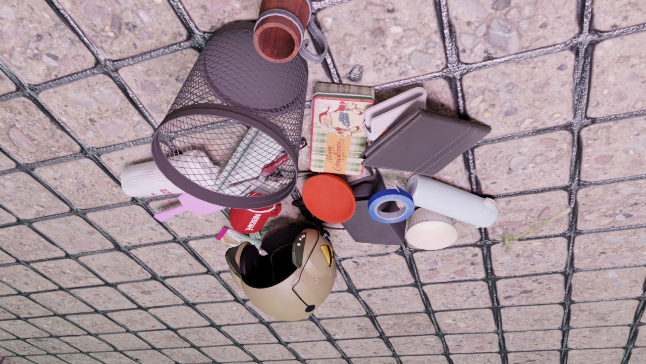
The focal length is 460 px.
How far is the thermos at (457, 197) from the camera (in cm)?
101.0
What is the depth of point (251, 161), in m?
0.92
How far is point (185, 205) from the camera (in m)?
1.09
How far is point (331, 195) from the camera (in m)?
0.97
